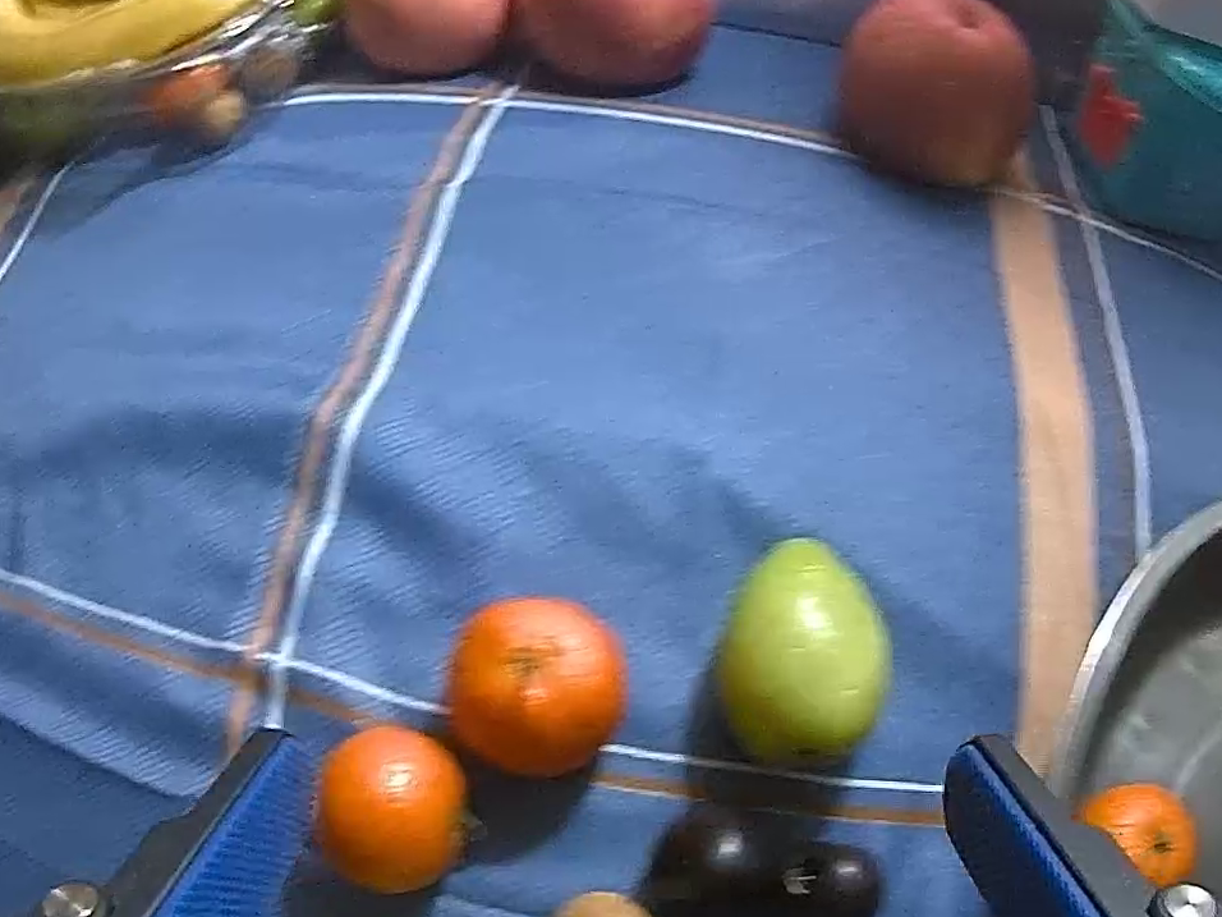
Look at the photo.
Operator: Were the orange @ (533, 689) and the small green fruit @ (803, 660) swapped, would the camera then see the orange @ (533, 689) to the right or left of the small green fruit @ (803, 660)?
Robot: Right.
Operator: Using column numbers that increase to the right, is the column of the orange @ (533, 689) the smaller number compared with the small green fruit @ (803, 660)?
Robot: Yes.
